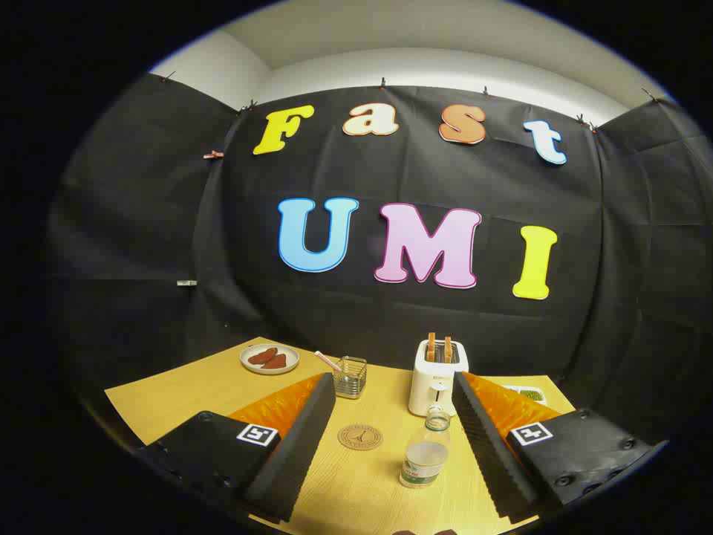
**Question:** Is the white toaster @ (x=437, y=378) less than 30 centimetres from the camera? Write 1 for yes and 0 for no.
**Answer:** 0

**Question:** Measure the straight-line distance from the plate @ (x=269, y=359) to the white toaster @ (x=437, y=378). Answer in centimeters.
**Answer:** approximately 52.6 centimetres

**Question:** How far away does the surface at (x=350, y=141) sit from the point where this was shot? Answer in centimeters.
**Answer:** approximately 86.5 centimetres

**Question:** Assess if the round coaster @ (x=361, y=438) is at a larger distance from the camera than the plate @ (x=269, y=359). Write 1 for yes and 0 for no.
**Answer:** 0

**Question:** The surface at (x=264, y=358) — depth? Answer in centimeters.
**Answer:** approximately 69.3 centimetres

